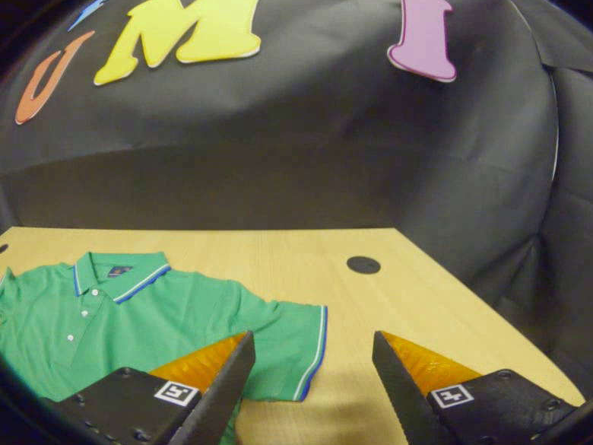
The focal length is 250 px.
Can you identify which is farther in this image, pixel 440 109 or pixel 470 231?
pixel 470 231

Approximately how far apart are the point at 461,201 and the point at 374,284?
1.003 feet

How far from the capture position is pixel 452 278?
32.4 centimetres

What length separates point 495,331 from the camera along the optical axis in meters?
0.202

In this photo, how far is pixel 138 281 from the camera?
262mm

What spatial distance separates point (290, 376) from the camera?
0.159 m

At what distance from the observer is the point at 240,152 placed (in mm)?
379

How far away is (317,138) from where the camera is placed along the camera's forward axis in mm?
379

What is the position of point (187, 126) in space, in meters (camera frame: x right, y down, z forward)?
(-0.181, -0.177, 0.342)

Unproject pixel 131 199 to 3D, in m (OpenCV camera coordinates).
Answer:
(-0.321, -0.052, 0.394)

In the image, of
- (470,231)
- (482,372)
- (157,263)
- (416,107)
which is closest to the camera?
(482,372)

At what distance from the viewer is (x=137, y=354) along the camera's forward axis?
15.6 centimetres

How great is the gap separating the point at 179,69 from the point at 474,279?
0.814 m

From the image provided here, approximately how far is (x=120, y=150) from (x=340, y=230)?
47.2cm

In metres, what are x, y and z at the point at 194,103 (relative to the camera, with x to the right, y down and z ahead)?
(-0.170, -0.219, 0.327)

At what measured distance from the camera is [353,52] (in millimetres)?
302

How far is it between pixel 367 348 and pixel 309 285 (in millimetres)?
128

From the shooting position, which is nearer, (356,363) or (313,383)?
(313,383)

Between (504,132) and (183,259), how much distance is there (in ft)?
2.284

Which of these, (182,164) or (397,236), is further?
(397,236)

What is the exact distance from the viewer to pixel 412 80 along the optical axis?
0.328m

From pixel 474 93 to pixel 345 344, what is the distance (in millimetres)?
560

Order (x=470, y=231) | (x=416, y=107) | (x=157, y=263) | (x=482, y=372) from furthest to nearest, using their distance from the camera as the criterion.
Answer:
(x=470, y=231), (x=416, y=107), (x=157, y=263), (x=482, y=372)
